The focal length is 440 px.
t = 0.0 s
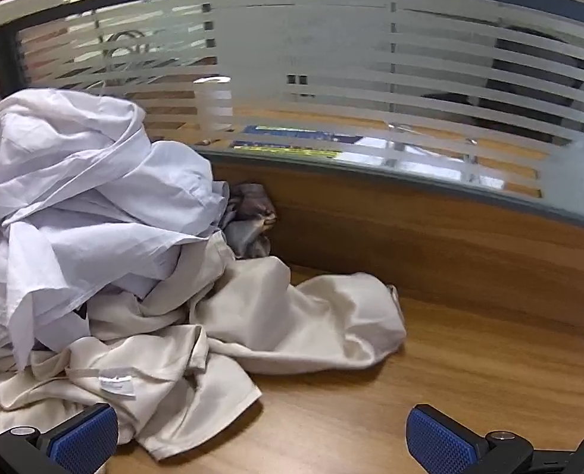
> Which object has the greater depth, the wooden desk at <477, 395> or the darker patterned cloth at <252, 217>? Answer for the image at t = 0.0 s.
the darker patterned cloth
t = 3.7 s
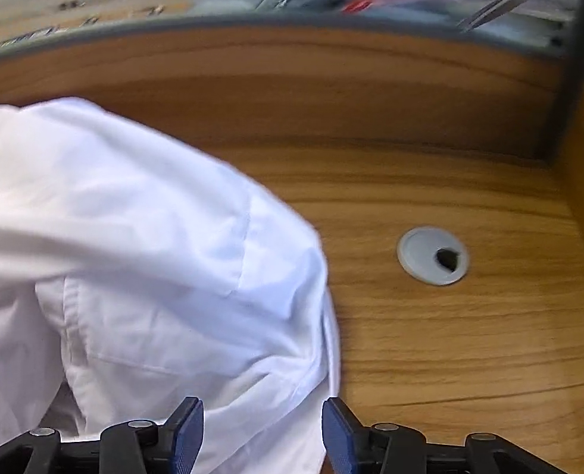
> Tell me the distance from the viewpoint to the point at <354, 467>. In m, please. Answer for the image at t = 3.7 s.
0.086 m
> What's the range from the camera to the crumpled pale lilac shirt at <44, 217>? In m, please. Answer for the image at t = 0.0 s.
0.404 m
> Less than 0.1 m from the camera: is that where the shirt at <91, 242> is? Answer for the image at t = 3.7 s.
no
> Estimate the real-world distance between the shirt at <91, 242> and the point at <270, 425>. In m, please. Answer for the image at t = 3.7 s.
0.146 m
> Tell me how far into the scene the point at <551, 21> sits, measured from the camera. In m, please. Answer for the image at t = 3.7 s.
0.333 m
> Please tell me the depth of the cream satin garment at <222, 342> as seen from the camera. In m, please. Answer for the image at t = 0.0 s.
0.419 m
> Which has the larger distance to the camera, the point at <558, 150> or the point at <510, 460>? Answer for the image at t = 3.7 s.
the point at <558, 150>
